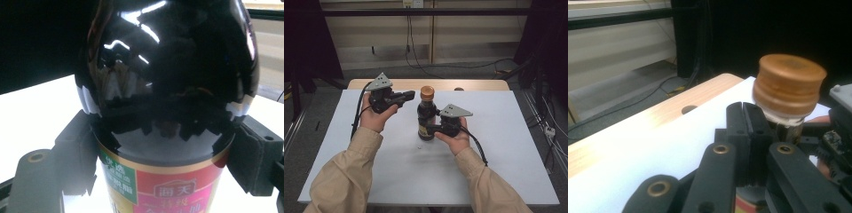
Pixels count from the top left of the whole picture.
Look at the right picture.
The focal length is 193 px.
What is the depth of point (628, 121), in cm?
44.4
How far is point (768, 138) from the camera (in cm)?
7.9
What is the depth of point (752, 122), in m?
0.088
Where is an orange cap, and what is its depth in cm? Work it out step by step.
Pixel: (789, 83)
Edges: (755, 79), (818, 100)
Size in the image = sqrt((818 - 755)^2 + (100 - 79)^2) = 66 px
Actual size: about 3.9 cm
Distance = focal length * actual size / size in the image = 193 * 3.9 / 66 = 11.4 cm
